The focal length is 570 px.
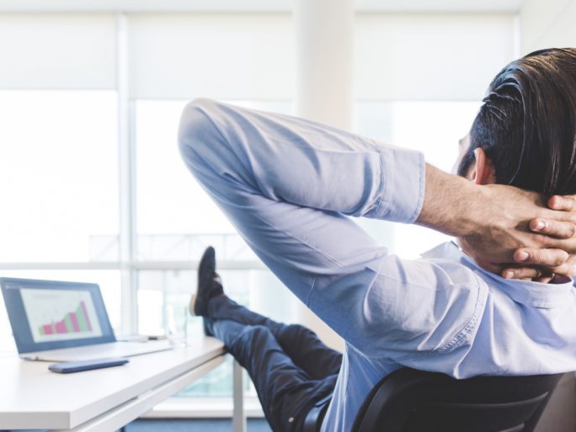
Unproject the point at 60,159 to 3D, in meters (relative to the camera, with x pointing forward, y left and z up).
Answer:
(3.94, 1.58, 0.39)

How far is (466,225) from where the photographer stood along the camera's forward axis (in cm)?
69

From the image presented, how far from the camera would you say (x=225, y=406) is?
3881 mm

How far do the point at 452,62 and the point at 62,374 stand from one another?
3.52 metres

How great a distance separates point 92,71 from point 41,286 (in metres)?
2.72

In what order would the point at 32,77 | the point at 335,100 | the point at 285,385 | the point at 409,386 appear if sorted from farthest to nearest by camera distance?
the point at 32,77
the point at 335,100
the point at 285,385
the point at 409,386

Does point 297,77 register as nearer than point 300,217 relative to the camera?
No

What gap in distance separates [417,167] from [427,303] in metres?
0.18

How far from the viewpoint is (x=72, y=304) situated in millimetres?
1746

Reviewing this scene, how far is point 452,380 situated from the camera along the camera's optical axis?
2.44 ft

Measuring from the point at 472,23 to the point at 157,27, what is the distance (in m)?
2.22

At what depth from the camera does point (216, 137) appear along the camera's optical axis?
578 millimetres

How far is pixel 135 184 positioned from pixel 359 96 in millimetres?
1688

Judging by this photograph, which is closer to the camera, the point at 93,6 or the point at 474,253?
the point at 474,253

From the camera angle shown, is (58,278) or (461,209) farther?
(58,278)

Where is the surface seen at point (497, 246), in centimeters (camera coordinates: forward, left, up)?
(74, -28, -4)

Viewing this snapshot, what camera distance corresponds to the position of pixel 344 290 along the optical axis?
2.22 feet

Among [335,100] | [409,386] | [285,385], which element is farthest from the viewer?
[335,100]

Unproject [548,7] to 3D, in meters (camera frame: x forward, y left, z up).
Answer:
(3.24, -1.50, 1.21)

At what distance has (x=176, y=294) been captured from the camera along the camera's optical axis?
399cm

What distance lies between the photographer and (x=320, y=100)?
334cm

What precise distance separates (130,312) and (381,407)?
11.2 ft

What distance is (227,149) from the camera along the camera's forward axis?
58 centimetres
